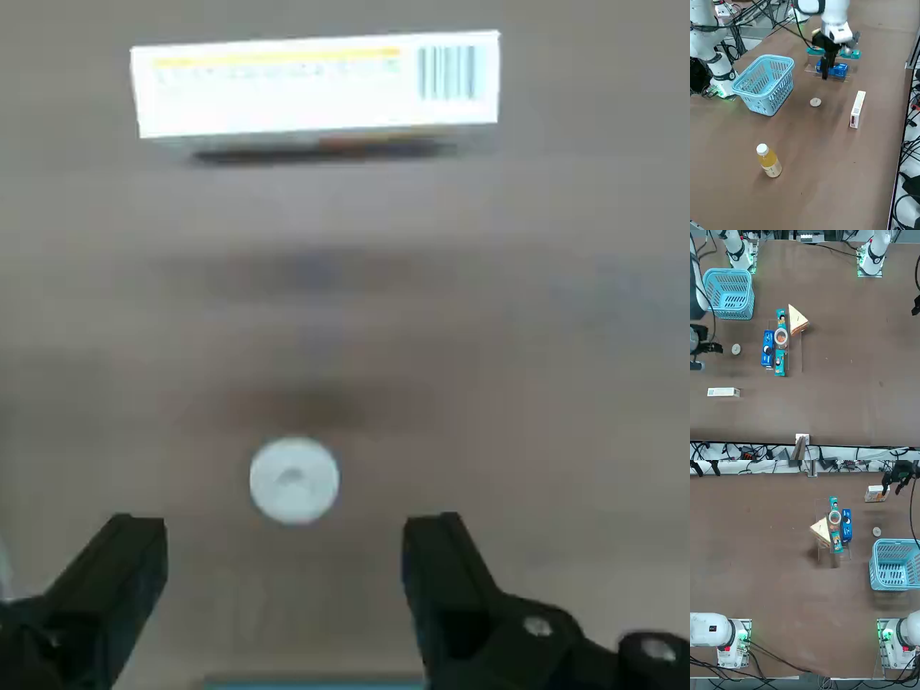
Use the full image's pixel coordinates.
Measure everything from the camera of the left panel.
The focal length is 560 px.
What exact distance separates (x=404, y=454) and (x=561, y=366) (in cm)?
11.9

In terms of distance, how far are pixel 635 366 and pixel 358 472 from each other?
0.648ft

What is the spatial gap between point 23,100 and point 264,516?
0.304 metres

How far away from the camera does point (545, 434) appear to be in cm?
38.2

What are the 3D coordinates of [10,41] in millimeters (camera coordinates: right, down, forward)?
(-192, -175, 311)

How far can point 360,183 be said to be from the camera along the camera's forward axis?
1.111 feet

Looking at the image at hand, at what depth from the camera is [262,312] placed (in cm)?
35.4

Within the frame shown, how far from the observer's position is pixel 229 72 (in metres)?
0.236

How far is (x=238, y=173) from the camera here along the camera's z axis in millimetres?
333

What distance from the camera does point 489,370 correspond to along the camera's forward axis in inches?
14.54

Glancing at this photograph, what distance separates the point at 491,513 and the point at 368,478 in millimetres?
91

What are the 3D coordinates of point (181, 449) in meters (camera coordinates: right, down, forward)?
(-0.111, 0.071, 0.372)

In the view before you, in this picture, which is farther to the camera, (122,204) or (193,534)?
(193,534)

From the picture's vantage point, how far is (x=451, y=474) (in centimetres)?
38.5

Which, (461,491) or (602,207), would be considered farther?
(461,491)

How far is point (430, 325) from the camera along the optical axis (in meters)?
0.361

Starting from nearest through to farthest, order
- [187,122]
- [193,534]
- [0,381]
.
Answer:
[187,122] → [0,381] → [193,534]
